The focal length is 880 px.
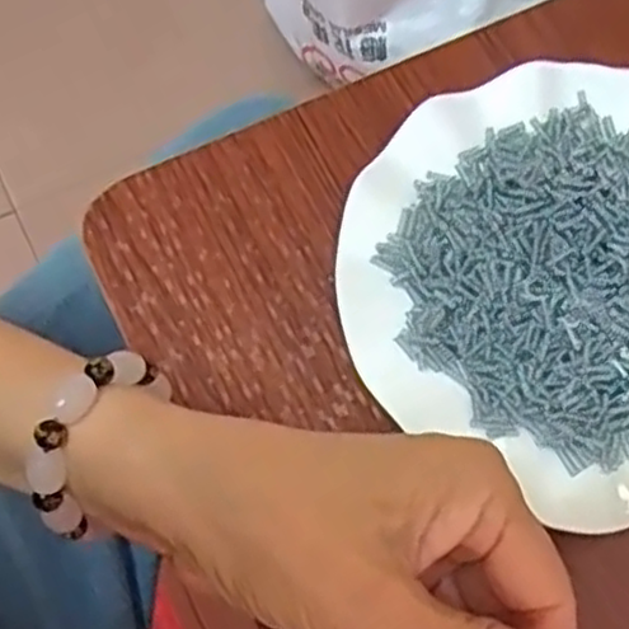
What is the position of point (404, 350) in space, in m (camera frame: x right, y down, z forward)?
(0.034, 0.013, 0.331)

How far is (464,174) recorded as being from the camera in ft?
1.179

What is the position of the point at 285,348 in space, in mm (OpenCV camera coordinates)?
(-12, 14, 360)

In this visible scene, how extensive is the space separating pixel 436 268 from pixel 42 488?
0.560 feet

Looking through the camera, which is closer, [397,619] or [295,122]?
[397,619]

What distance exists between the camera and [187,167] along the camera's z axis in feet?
1.278

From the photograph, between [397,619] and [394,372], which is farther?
[394,372]

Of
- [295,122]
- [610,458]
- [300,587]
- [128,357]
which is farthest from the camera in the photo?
[295,122]

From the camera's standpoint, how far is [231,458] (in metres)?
0.228

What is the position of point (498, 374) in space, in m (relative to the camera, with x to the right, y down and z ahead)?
(0.070, 0.023, 0.329)

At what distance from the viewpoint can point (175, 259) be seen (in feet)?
1.224

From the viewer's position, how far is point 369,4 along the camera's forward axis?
2.681ft

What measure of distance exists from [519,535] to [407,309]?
12.6 centimetres

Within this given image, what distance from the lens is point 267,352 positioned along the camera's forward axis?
1.178 ft

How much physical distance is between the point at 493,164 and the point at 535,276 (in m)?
0.052

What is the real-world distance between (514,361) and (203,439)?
14.3 centimetres

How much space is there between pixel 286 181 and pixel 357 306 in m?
0.074

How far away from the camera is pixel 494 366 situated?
330 mm

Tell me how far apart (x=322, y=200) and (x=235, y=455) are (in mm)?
173

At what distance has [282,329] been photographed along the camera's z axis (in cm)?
36.3

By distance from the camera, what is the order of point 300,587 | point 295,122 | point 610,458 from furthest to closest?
point 295,122
point 610,458
point 300,587

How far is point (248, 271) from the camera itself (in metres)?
0.370

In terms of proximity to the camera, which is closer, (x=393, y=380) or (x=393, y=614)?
(x=393, y=614)
